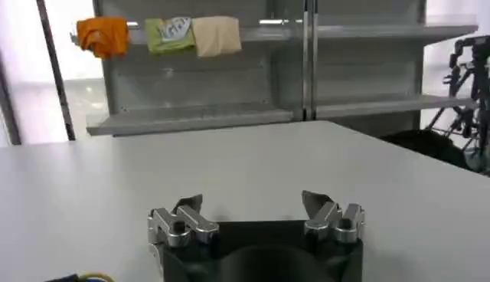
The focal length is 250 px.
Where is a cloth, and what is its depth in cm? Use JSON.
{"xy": [102, 31], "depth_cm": 97.9}
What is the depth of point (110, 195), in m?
0.290
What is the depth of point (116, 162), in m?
0.408
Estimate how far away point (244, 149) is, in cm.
44.3
